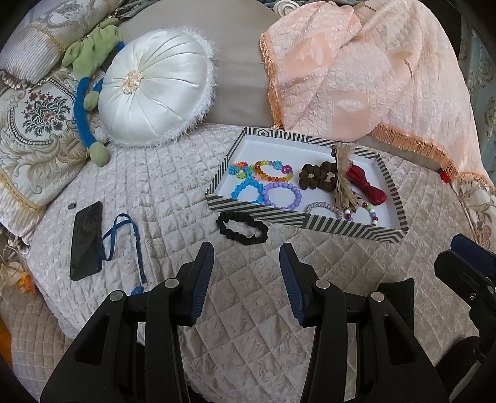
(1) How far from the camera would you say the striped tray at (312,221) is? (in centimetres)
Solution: Around 26cm.
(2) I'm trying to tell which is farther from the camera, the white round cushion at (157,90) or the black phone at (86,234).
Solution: My answer is the white round cushion.
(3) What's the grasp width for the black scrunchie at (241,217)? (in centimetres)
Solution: Roughly 4cm.
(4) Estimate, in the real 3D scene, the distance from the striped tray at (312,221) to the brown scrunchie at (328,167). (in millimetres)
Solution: roughly 118mm
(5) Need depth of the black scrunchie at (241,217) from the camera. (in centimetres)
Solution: It's roughly 28cm from the lens.
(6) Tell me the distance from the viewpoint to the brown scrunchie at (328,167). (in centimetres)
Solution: Roughly 31cm.
